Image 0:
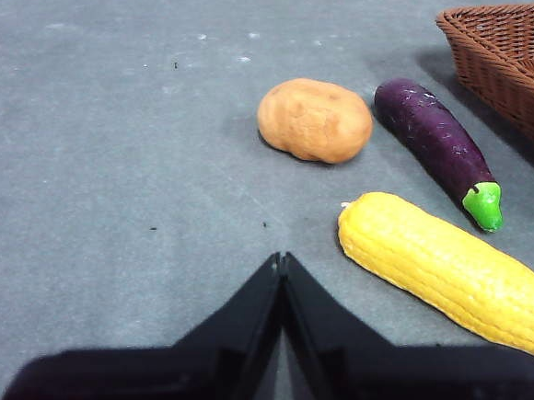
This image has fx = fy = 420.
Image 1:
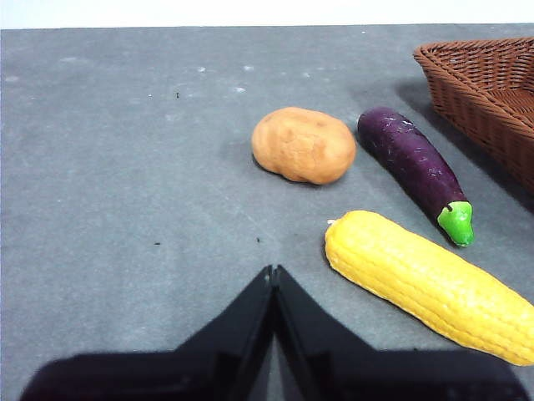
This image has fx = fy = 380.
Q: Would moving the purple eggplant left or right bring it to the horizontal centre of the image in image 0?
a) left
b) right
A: a
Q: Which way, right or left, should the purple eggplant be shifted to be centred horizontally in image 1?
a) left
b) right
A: a
